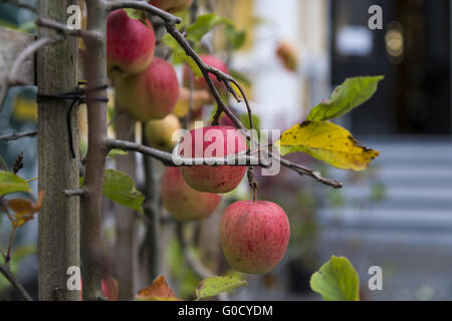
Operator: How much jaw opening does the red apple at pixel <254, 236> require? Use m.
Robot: 0.072 m
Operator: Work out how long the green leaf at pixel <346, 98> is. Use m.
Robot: 0.086 m
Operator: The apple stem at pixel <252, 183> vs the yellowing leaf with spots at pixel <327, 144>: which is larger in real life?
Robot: the yellowing leaf with spots
